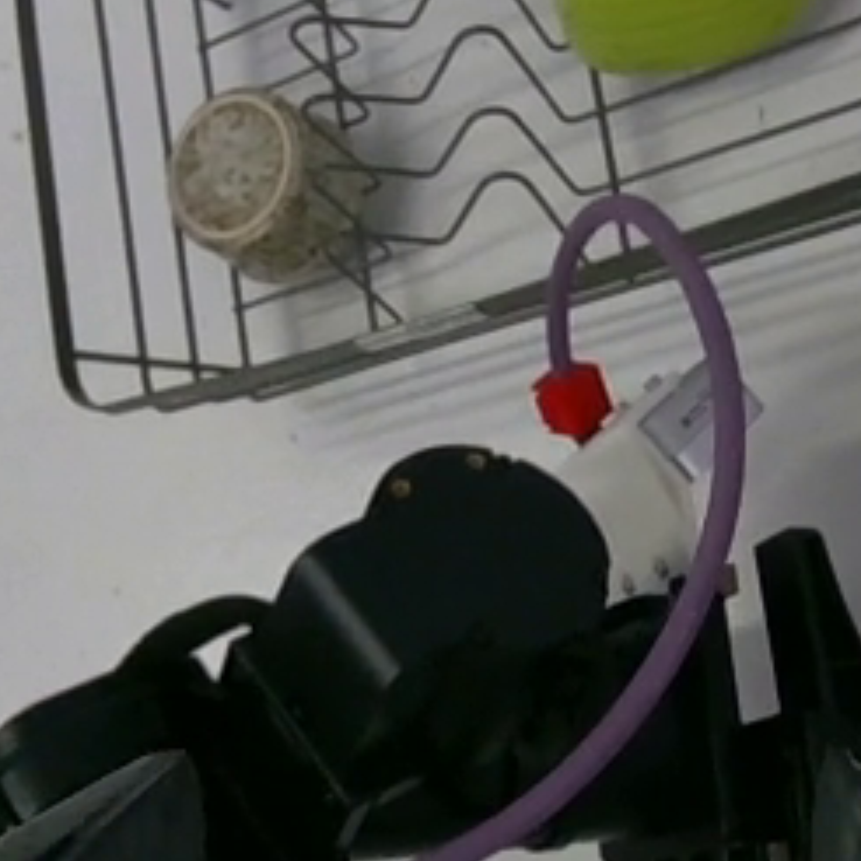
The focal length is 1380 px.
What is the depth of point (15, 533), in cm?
64.8
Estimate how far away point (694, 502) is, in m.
0.41
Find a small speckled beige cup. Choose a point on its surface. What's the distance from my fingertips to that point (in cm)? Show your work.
Where the fingertips would meet: pixel (498, 795), depth ~ 14.9 cm
Small speckled beige cup: pixel (267, 190), depth ~ 52.9 cm
Ahead = object depth - fingertip depth = 52.9 - 14.9 = 38.0 cm
Right of the fingertips ~ -10.3 cm
Down from the fingertips ~ -18.6 cm
Distance = sqrt(ahead**2 + right**2 + down**2) = sqrt(38.0**2 + (-10.3)**2 + (-18.6)**2) = 43.5 cm
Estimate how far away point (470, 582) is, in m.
0.29
